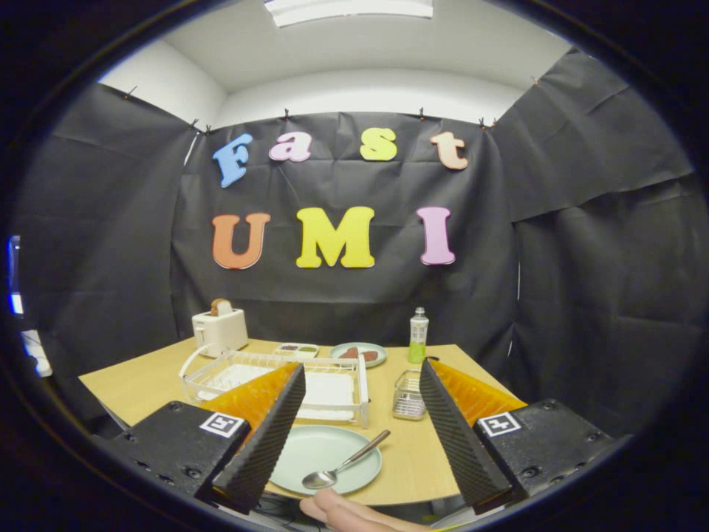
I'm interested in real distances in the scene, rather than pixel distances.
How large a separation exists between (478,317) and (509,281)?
262 mm

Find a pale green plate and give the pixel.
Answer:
(321,459)

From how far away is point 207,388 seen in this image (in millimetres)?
363

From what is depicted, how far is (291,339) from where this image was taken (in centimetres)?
102.5

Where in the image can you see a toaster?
(220, 329)

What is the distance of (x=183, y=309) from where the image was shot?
994 millimetres

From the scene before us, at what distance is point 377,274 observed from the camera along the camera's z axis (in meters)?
1.051

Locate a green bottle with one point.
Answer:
[418,337]

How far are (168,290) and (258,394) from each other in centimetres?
128.5

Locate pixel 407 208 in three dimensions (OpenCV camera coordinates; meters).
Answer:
(0.246, -0.310, 1.073)

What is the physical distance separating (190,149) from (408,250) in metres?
1.460

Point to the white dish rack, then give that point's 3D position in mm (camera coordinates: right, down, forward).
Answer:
(331,389), at (-63, 356, 525)

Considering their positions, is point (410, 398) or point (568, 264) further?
point (568, 264)

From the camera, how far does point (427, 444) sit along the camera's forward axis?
0.280 m

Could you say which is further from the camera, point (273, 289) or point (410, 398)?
point (273, 289)

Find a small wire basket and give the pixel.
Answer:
(408, 395)

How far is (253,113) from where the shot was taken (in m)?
1.108

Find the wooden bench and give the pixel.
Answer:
(136, 384)

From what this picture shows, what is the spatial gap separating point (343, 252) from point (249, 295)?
498 mm

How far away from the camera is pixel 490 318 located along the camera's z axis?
3.223ft

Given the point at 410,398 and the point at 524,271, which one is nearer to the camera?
the point at 410,398

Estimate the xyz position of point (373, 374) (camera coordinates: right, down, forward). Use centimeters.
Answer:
(5.3, 36.6, 63.5)

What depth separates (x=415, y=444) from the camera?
286 millimetres
